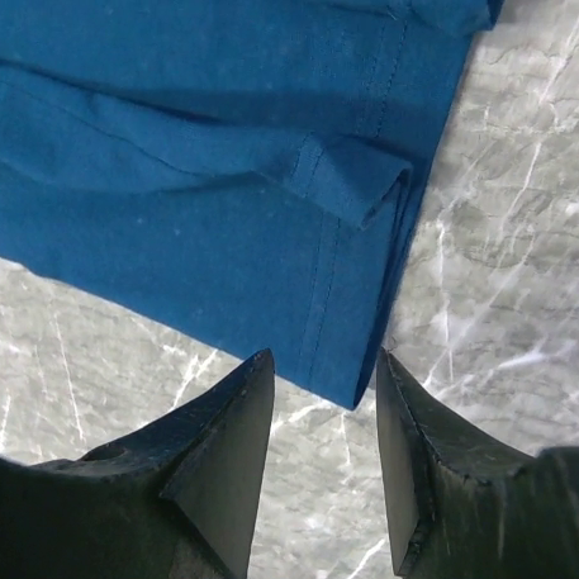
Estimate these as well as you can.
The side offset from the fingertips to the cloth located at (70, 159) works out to 102 mm to the left.
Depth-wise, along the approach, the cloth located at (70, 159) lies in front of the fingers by 86 mm.
